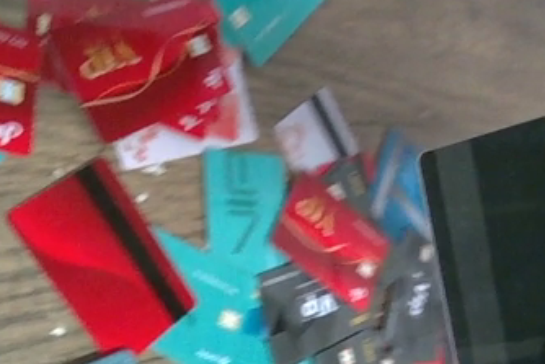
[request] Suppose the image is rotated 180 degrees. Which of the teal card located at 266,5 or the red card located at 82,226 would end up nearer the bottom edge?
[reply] The teal card
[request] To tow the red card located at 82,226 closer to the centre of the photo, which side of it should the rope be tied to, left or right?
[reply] Right
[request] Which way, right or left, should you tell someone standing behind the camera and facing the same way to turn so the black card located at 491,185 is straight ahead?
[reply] Right
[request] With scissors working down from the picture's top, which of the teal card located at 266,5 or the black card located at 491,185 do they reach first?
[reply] The teal card
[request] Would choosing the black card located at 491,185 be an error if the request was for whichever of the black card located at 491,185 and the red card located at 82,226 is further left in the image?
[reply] Yes
